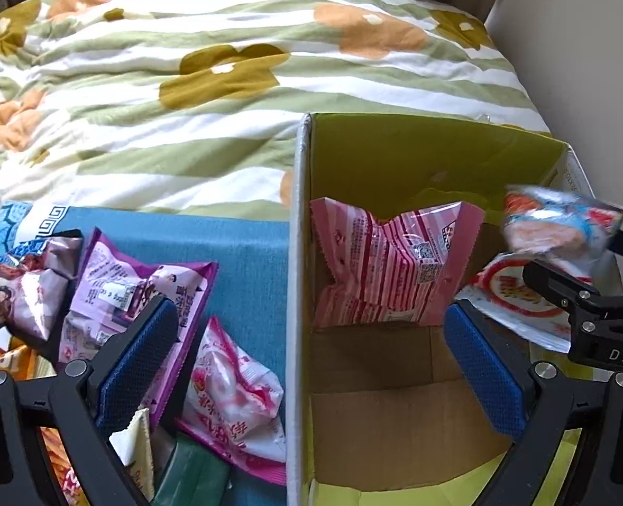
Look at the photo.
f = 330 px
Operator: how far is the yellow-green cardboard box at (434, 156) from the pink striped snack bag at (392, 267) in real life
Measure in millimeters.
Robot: 106 millimeters.
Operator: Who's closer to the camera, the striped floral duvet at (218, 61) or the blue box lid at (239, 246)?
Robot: The blue box lid.
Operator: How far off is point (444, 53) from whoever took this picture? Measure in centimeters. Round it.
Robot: 72 centimeters.
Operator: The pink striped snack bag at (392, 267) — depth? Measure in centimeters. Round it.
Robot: 22 centimeters.
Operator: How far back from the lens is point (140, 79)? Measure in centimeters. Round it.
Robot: 63 centimeters.
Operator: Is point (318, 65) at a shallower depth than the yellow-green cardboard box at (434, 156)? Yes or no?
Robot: No.
